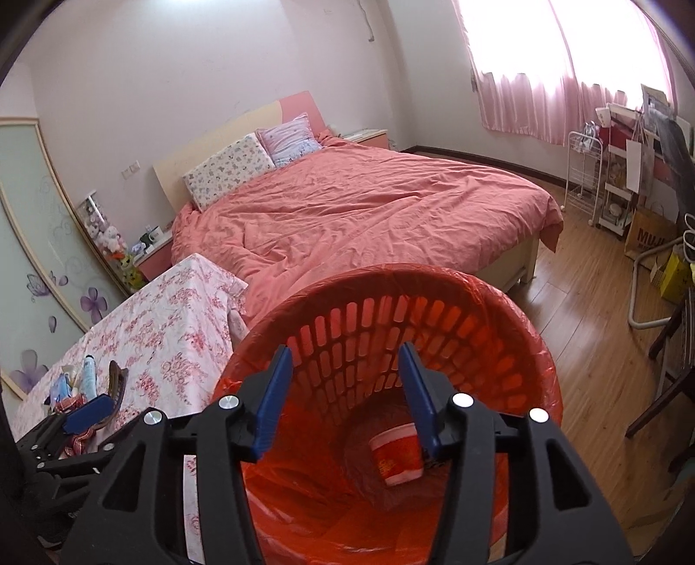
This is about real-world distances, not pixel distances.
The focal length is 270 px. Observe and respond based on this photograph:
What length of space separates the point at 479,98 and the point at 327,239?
78.56 inches

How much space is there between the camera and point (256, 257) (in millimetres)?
895

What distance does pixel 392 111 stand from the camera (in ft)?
7.930

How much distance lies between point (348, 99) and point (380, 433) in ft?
8.838

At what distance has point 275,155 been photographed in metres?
1.872

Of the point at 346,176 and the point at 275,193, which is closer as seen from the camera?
the point at 346,176

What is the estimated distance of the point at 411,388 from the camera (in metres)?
0.094

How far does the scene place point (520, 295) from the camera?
992mm

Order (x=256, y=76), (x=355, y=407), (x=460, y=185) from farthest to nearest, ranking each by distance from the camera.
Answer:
(x=256, y=76) > (x=460, y=185) > (x=355, y=407)

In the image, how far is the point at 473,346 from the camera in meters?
0.231

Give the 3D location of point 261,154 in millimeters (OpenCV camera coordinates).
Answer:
(-650, -981, 1816)

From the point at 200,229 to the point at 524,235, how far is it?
1597 millimetres

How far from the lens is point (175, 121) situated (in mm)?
1537

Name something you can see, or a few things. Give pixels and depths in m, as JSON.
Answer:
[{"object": "red bin", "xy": [539, 348], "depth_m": 0.148}]

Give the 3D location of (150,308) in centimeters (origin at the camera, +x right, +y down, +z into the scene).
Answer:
(-31.7, 4.1, 35.0)

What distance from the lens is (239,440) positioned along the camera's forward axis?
2.43 inches

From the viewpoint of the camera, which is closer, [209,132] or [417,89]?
[209,132]

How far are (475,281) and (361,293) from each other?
11.8cm
